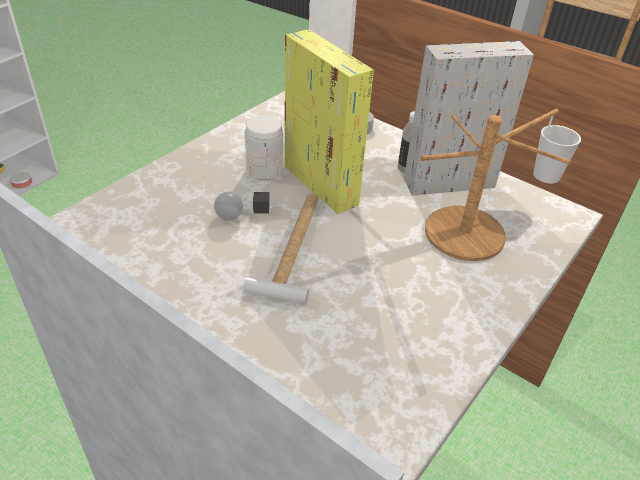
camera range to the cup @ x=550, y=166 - 1.14 metres
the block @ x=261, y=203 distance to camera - 1.20 metres
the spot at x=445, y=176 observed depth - 1.27 metres
